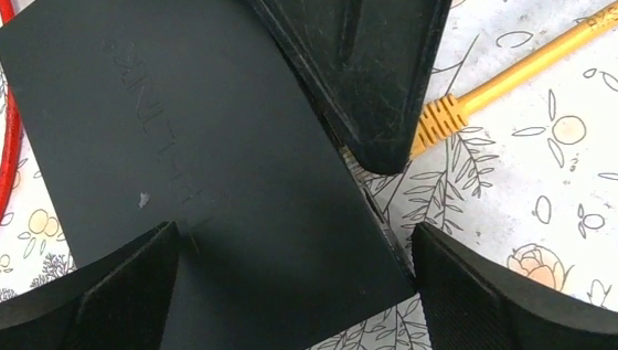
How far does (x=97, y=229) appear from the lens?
0.162 m

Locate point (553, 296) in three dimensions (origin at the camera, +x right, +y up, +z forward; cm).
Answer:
(4.5, -2.2, 8.8)

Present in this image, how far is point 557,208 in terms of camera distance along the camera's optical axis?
0.145m

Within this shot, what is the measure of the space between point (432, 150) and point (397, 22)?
52 millimetres

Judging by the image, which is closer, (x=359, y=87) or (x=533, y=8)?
(x=359, y=87)

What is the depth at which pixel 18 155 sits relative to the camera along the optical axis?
0.679 feet

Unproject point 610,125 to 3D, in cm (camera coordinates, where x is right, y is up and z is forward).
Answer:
(9.1, 1.5, 14.2)

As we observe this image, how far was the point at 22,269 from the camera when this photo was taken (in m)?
0.201

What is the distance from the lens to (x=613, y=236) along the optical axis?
0.140m

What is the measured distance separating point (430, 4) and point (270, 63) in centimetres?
5.4

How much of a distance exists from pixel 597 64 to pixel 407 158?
0.068m

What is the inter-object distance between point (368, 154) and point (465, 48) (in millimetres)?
55

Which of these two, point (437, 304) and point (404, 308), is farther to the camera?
point (404, 308)

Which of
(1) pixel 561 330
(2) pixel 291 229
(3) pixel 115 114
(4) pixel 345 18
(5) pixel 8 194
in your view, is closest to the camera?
(1) pixel 561 330

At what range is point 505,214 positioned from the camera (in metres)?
0.149

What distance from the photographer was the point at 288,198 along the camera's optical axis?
143 millimetres

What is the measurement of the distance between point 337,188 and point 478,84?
0.196 feet

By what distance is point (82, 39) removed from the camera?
16.9 cm

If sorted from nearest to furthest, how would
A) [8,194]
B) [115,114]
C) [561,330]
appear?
[561,330] → [115,114] → [8,194]

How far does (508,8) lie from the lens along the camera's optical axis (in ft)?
0.504

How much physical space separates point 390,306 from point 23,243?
0.531 feet

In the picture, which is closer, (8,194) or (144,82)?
(144,82)

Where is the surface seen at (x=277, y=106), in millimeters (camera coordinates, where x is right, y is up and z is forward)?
(-10, 21, 147)
